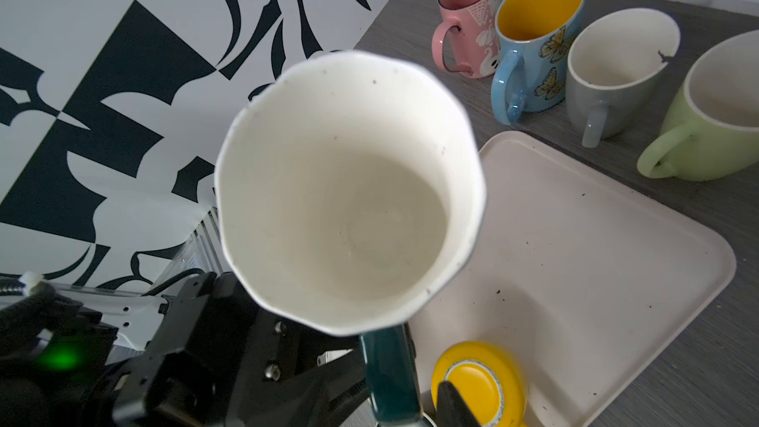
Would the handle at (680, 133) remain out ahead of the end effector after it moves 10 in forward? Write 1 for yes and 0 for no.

0

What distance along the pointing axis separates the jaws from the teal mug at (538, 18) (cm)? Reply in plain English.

In the pointing direction, the distance still to close between the jaws and the teal mug at (538, 18) is 34.2 cm.

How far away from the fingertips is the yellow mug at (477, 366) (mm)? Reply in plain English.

The distance from the fingertips to the yellow mug at (477, 366) is 180 mm.

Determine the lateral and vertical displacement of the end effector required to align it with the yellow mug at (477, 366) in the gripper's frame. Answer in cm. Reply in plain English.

In the tool frame, pointing the fingers straight at the yellow mug at (477, 366) calls for a shift of 7.8 cm to the right and 11.9 cm down.

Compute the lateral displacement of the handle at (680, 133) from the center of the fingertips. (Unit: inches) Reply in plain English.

With respect to the gripper tips, the lateral displacement of the handle at (680, 133) is 9.4 in to the right.

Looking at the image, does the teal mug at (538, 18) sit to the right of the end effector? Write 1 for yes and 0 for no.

1

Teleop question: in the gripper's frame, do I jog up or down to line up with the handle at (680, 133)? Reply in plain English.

To aim directly at the handle at (680, 133), the end effector must shift, in its own frame, up.

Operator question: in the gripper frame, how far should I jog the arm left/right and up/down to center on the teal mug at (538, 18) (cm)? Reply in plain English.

The sideways and vertical offset from the gripper's axis to the teal mug at (538, 18) is 17.8 cm to the right and 15.3 cm up.

